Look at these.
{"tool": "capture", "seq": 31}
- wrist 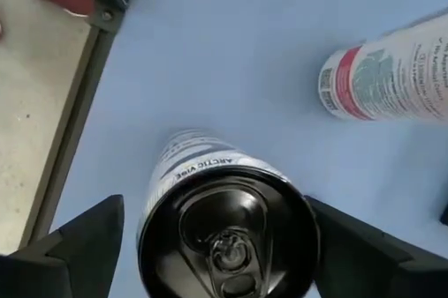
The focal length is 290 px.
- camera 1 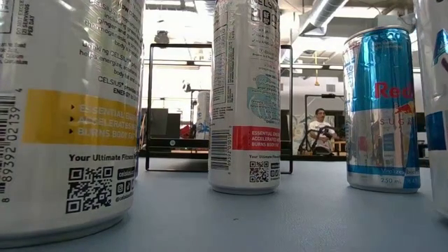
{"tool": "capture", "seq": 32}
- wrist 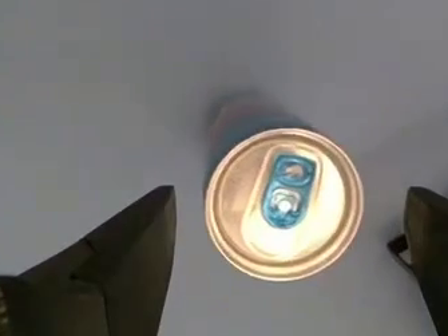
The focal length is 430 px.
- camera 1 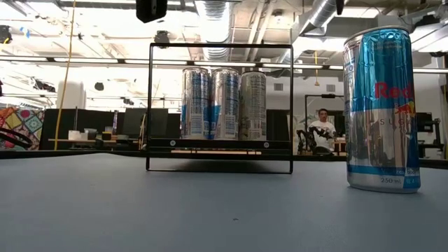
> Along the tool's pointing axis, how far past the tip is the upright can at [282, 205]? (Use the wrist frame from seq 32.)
2.7 centimetres from the fingertips.
